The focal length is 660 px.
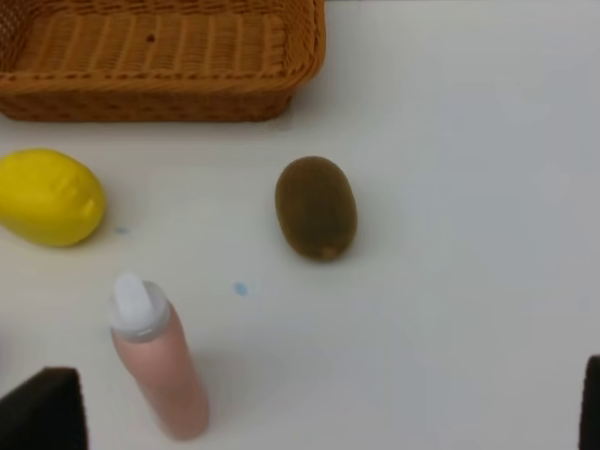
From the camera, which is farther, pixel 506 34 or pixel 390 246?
pixel 506 34

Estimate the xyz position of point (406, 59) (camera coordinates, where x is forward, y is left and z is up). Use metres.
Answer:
(0.607, -0.098, 0.152)

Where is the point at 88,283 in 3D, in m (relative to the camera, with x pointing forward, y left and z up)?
(0.442, 0.140, -0.039)

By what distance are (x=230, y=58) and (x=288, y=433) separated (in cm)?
35.2

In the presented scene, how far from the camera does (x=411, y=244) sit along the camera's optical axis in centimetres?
47.5

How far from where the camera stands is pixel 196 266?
45.5 cm

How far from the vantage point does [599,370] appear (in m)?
0.110

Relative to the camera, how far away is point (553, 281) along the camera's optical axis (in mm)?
460

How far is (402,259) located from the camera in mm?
466

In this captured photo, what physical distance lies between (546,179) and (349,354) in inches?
8.84

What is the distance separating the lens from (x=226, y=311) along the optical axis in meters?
0.435

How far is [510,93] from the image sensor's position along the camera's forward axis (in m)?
0.582

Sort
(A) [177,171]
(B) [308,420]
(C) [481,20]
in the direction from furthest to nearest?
(C) [481,20] → (A) [177,171] → (B) [308,420]

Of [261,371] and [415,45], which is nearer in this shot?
[261,371]

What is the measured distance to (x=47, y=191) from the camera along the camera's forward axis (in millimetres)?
425

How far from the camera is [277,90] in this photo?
0.490 m

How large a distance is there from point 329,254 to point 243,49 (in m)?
0.261

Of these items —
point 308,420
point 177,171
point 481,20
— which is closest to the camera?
point 308,420

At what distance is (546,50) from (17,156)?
0.469 meters

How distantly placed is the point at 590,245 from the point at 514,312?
0.290ft

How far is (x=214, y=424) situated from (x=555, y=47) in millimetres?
471

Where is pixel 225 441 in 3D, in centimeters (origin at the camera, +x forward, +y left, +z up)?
(38.4, 4.3, -12.5)

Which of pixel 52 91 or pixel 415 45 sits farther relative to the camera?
pixel 415 45
